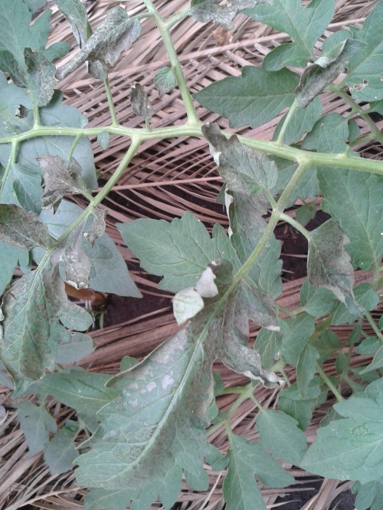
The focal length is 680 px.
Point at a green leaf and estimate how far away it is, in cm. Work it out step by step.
Position in the image: (165, 402)
Opposite edges: (106, 488), (240, 289)
Apparent span = sqrt((240 - 106)^2 + (488 - 289)^2) = 240 px
Physical span: about 9.2 cm
Depth = focal length * physical span / apparent span = 680 * 9.2 / 240 = 26.1 cm
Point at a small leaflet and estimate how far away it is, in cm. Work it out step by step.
Position in the image: (332, 264)
Opposite edges: (320, 227), (355, 315)
Apparent span = sqrt((355 - 320)^2 + (315 - 227)^2) = 95 px
Physical span: about 4.0 cm
Depth = focal length * physical span / apparent span = 680 * 4.0 / 95 = 28.6 cm
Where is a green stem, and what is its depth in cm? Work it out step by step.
Position in the image: (111, 104)
Opposite edges: (105, 78), (115, 127)
Apparent span = sqrt((115 - 105)^2 + (127 - 78)^2) = 50 px
Physical span: about 2.3 cm
Depth = focal length * physical span / apparent span = 680 * 2.3 / 50 = 31.3 cm
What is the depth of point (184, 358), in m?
0.261
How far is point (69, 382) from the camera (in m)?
0.377
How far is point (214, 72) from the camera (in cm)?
43.9
